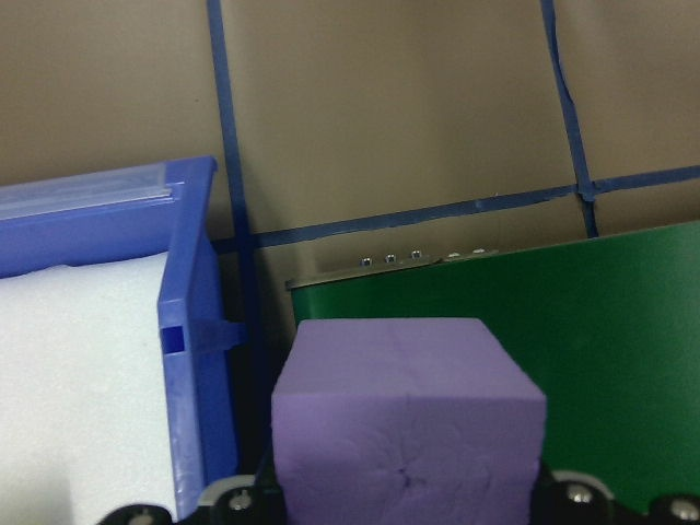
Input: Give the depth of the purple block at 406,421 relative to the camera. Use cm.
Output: Estimated at 11.3 centimeters.
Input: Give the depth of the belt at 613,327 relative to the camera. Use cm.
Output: Estimated at 26.9 centimeters.
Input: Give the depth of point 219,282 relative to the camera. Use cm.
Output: Estimated at 31.0 centimeters.
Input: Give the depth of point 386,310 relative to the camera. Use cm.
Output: Estimated at 26.4 centimeters.
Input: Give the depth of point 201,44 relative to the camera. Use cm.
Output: Estimated at 31.9 centimeters.
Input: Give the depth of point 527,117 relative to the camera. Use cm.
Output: Estimated at 32.9 centimeters.
